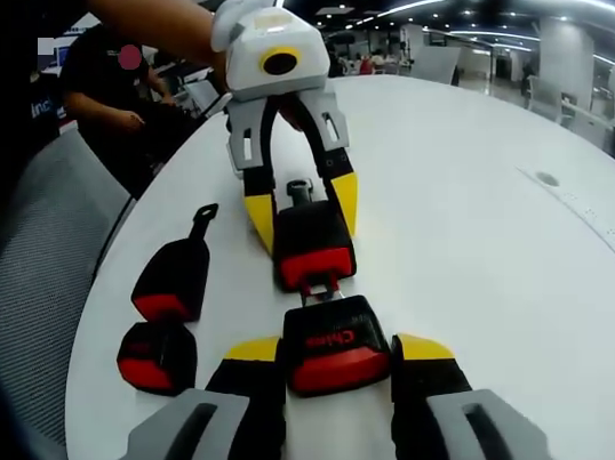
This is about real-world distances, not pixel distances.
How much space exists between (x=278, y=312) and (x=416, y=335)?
0.291 feet

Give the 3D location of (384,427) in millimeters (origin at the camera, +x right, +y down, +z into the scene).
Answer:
(35, 98, 84)

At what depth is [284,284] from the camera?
16.0 centimetres

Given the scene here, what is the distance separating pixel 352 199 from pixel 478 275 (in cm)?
11.4

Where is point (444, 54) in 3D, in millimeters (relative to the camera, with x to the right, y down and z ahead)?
(868, -1188, 1091)

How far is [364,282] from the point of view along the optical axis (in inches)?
6.27

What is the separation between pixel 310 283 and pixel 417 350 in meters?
0.083

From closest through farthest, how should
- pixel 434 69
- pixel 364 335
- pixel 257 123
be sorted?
1. pixel 364 335
2. pixel 257 123
3. pixel 434 69

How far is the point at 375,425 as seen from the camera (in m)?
0.087

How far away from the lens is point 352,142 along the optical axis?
374 mm

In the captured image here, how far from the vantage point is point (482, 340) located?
0.344 feet

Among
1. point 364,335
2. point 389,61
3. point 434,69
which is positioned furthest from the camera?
point 389,61

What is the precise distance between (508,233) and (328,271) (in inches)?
6.71

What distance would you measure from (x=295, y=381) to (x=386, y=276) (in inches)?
3.83

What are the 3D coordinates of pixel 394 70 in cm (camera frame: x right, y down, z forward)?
(178.5, -346.6, 411.1)

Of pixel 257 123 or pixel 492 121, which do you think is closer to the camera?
pixel 257 123

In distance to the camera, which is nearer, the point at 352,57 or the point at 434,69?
the point at 434,69

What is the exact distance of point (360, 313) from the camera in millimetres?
113

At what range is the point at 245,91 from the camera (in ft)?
0.490

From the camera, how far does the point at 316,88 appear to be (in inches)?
6.71

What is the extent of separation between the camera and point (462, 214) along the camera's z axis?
0.196 meters

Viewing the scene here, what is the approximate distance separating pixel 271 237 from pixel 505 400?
0.193 meters
